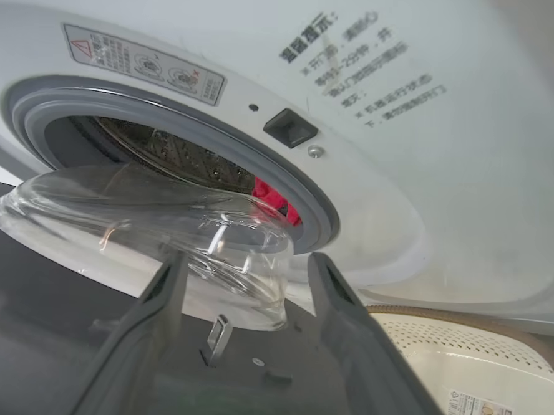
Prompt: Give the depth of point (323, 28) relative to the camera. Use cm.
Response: around 9.0 cm

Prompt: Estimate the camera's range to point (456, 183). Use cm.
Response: around 14.3 cm

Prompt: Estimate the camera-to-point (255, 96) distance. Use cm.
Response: around 15.0 cm

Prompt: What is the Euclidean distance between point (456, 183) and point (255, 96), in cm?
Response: around 9.9 cm

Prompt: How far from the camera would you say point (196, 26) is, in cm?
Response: around 9.7 cm

